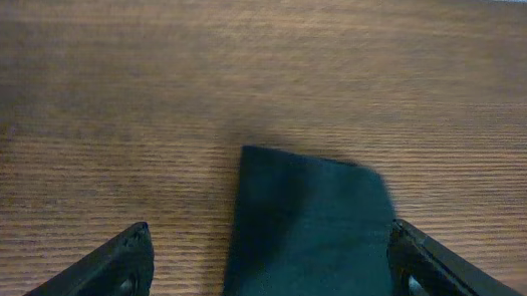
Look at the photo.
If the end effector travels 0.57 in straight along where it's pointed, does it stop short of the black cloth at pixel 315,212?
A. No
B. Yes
B.
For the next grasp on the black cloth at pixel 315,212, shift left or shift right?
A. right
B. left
A.
